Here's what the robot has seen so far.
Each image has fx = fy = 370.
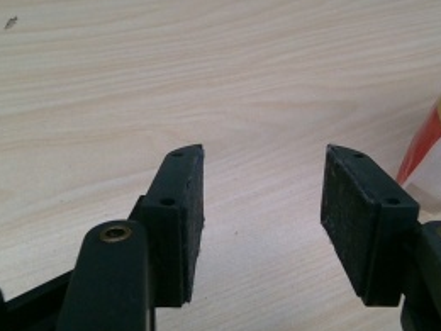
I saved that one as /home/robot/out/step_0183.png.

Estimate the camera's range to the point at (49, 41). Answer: 242 millimeters
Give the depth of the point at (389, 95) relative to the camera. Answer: 235 millimeters
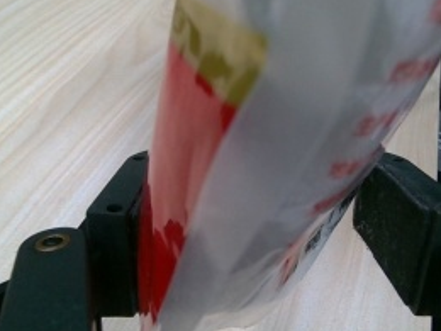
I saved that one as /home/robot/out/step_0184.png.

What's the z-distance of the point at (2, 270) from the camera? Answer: 179 millimeters
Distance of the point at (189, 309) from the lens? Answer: 84 millimeters
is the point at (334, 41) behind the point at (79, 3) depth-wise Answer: no
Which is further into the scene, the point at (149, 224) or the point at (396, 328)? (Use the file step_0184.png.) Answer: the point at (396, 328)
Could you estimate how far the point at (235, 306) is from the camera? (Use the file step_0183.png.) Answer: 145 millimeters
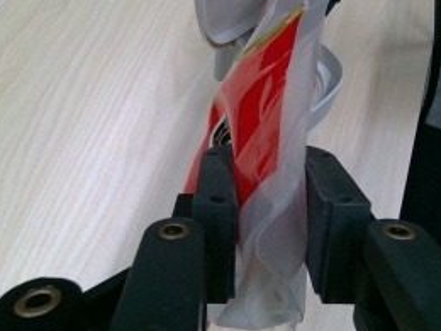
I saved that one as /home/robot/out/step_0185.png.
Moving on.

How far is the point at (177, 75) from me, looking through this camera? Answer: 393 millimeters
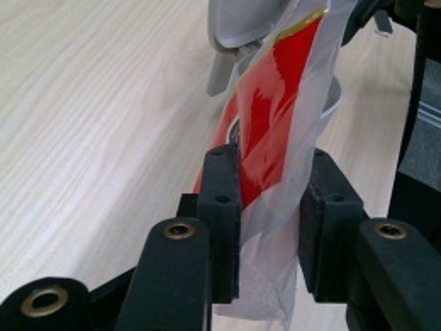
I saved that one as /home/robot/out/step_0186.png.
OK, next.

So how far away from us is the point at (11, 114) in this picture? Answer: 342 millimeters
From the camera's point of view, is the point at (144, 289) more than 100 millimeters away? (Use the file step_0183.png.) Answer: no
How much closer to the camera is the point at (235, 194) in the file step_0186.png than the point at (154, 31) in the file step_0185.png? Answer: 328 millimeters
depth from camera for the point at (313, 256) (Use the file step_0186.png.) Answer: 85 millimeters
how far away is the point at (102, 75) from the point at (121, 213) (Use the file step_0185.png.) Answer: 153 millimeters
